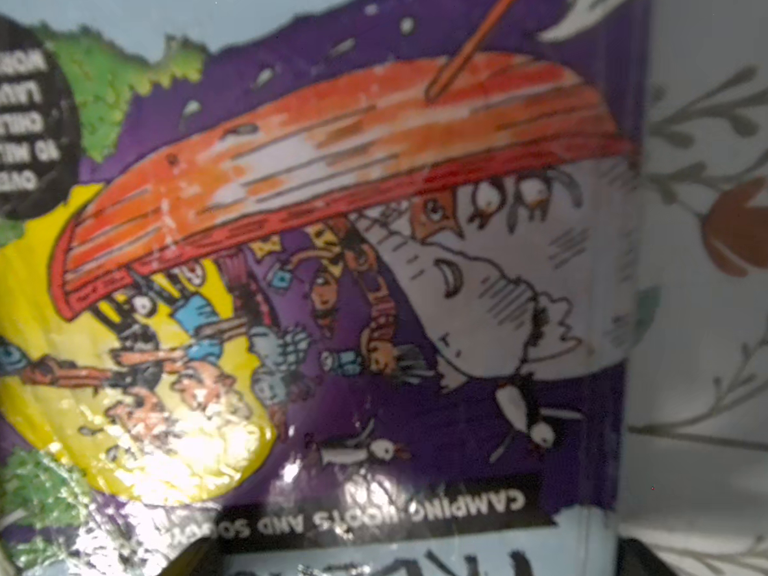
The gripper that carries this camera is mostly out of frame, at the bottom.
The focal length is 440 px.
Find the left/right offset of the book seen at (358, 271) relative to the tips of the gripper. In cm, please. No need to be exact. left by 1
What depth would a depth sensor at the camera report for the book seen at (358, 271) (cm)? No need to be exact. Leave out the unit. 7
How far above or below the gripper's pointing line is the book seen at (358, 271) in the wrist camera image (cm)? No need to be exact. up by 6
